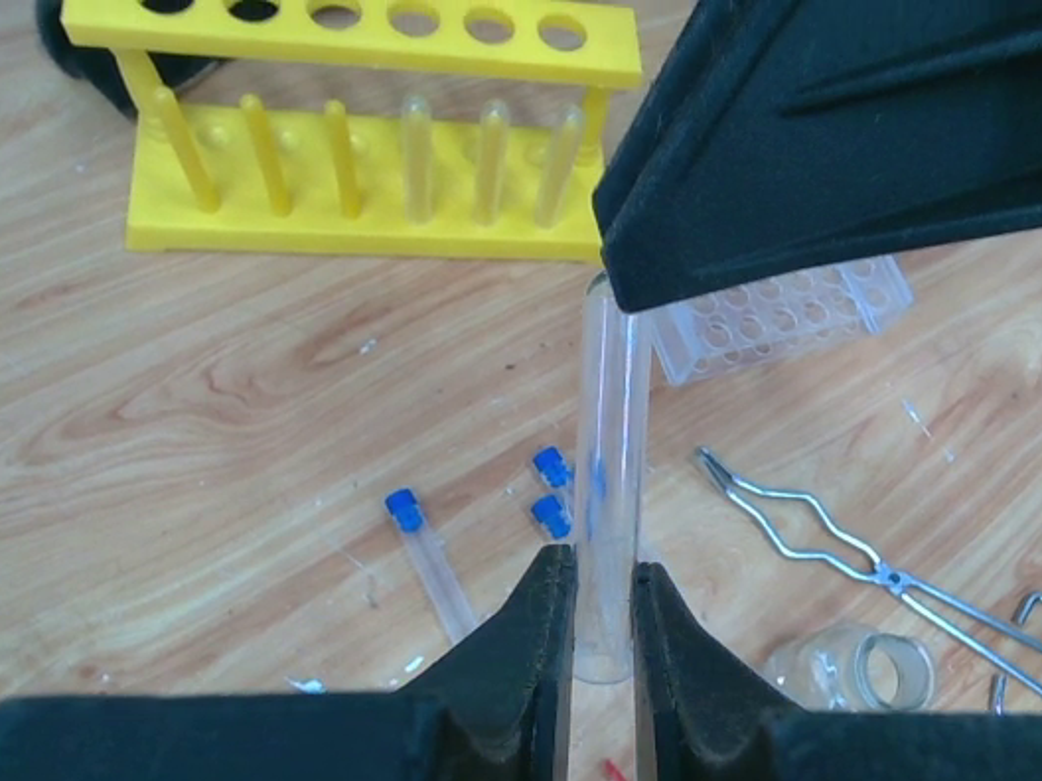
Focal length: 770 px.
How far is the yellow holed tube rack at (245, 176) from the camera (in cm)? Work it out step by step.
Physical span: about 22.2 cm
Opposite edges: (139, 131), (600, 131)
Span in the image = 600 - 139 = 461 px
Distance = focal length * physical span / span in the image = 770 * 22.2 / 461 = 37.1 cm
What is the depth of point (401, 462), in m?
0.355
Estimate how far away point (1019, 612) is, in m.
0.395
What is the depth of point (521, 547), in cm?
35.4
